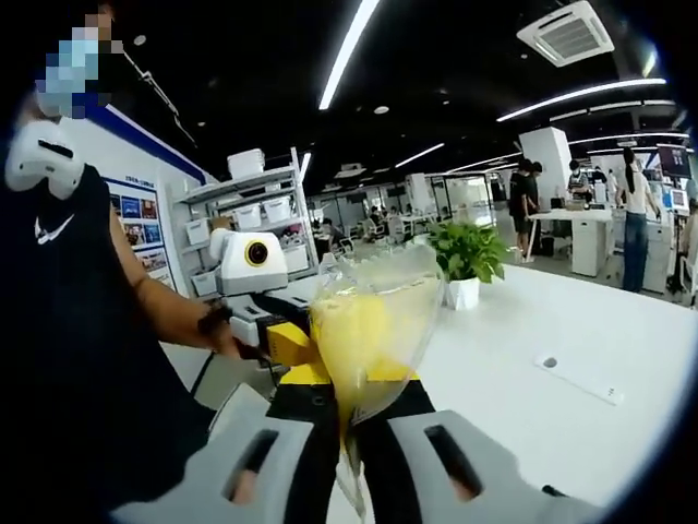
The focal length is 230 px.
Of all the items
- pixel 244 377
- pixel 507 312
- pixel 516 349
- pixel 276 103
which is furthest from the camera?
pixel 276 103

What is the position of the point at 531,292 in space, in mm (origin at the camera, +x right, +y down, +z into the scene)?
(754, 140, 733)

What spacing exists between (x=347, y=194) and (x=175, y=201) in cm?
424.9

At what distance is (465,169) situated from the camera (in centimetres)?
527.6

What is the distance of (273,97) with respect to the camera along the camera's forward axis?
2.17 meters

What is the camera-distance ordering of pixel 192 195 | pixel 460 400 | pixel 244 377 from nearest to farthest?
pixel 460 400 < pixel 244 377 < pixel 192 195

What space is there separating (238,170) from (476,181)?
5.38 metres

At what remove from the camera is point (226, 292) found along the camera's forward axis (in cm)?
20.3

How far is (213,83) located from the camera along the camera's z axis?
1.51m

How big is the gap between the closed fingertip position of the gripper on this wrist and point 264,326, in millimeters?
81

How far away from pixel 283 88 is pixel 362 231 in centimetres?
409.9

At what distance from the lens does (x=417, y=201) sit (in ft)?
18.01

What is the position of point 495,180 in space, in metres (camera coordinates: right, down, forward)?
(3.789, -2.031, 4.899)

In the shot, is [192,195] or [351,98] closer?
[192,195]

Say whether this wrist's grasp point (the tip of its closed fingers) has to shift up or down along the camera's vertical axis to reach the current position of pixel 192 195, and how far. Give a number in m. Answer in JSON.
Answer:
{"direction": "up", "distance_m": 0.743}

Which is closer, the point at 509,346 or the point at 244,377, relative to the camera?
the point at 509,346

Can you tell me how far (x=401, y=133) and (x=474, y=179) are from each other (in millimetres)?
2439

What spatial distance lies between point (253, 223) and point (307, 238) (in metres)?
0.60

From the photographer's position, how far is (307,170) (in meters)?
5.22

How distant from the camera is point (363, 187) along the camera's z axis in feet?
18.75

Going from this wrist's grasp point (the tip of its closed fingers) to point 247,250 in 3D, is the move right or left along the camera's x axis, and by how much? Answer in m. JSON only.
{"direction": "left", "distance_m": 0.113}

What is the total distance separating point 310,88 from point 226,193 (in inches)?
64.98

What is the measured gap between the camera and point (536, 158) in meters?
3.34

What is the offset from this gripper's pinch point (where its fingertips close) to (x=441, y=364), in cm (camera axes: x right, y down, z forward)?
(23.1, 22.7, 40.8)

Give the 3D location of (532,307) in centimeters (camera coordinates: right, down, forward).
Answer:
(66.1, 17.7, 62.8)

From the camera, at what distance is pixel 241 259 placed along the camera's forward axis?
209 millimetres

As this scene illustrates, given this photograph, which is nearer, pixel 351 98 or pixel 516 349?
pixel 516 349
